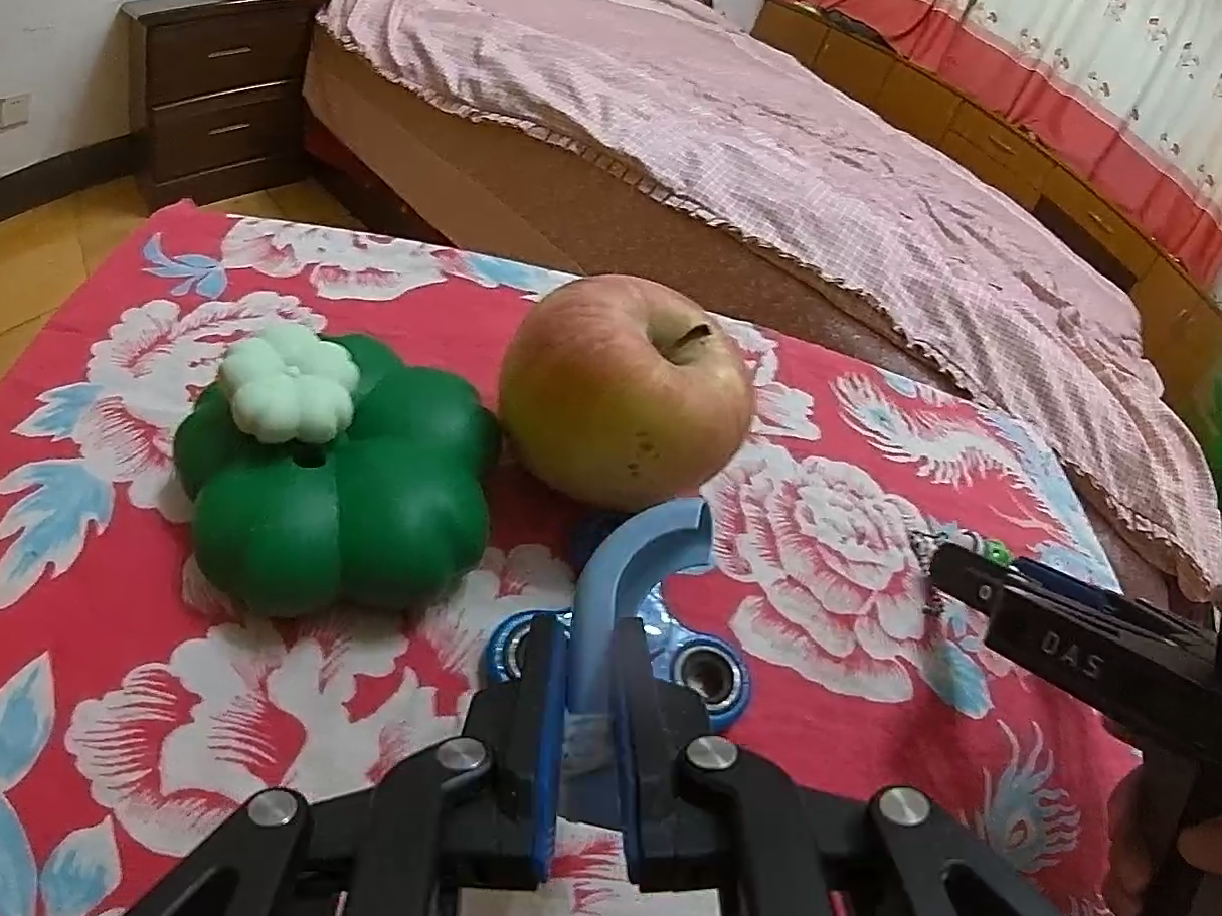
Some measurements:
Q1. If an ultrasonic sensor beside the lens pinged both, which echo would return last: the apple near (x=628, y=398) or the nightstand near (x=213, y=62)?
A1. the nightstand

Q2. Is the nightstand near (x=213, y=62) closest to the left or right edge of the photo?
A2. left

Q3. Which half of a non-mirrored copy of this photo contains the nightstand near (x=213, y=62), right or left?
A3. left

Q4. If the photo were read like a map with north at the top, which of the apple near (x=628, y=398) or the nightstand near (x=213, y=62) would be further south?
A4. the apple

